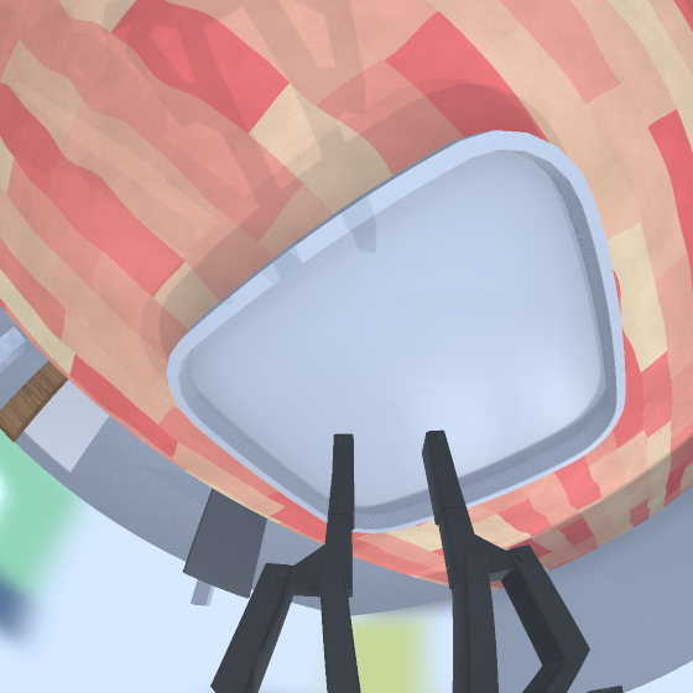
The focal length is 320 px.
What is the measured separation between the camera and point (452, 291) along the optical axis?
146mm

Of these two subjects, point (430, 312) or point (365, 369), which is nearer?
point (430, 312)

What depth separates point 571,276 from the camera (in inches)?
5.31

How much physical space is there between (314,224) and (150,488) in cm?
286.0

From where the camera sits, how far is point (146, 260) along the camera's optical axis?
147mm

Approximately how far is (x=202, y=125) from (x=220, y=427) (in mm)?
174

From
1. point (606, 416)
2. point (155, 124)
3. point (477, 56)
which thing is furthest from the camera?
point (606, 416)

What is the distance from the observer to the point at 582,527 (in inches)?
11.93

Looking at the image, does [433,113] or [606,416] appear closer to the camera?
[433,113]

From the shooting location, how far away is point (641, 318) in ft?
0.475

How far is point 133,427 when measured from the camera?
0.226 meters

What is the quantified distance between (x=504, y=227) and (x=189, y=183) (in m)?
0.146

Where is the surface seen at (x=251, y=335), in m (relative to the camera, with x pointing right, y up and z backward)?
(-0.050, 0.006, -0.166)

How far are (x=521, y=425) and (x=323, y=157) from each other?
0.648 ft

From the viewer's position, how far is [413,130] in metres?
0.110

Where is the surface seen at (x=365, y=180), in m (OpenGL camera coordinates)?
(0.008, 0.070, -0.124)

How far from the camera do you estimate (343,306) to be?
0.154m
